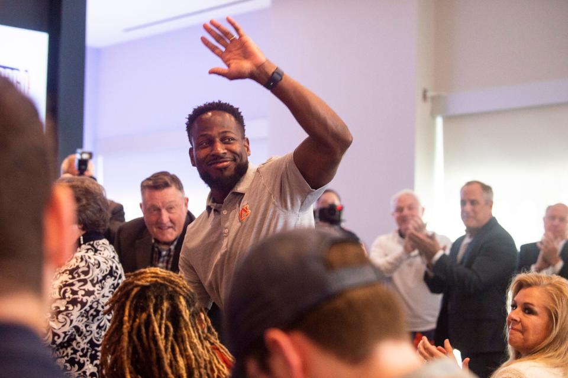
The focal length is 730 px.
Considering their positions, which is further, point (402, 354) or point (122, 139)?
point (122, 139)

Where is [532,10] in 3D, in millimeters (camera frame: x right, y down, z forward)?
(2121, -1523, 6246)

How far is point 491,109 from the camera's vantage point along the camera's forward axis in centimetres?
637

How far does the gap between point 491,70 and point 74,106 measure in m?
3.93

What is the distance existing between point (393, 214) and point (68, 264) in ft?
9.59

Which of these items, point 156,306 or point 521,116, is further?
point 521,116

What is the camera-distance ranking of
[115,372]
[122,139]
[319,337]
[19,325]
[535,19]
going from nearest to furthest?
[19,325]
[319,337]
[115,372]
[535,19]
[122,139]

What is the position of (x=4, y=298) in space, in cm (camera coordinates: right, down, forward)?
(-23, 9, 60)

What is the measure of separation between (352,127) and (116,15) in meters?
3.37

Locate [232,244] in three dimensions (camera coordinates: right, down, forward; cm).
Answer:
(-15, 17, 220)

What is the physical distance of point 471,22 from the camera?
6574 mm

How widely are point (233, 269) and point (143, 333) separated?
0.78 m

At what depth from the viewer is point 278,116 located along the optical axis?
743cm

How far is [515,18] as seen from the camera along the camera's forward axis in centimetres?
632

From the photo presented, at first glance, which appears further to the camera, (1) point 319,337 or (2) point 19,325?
(1) point 319,337

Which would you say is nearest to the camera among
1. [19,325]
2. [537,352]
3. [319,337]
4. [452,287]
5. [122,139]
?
[19,325]

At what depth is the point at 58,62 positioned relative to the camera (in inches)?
148

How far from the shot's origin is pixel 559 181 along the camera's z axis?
19.8 feet

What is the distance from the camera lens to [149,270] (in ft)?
4.94

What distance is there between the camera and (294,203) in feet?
6.90

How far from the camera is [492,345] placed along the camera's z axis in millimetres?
3775

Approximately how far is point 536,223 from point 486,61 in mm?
1494

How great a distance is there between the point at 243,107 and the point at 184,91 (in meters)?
0.97
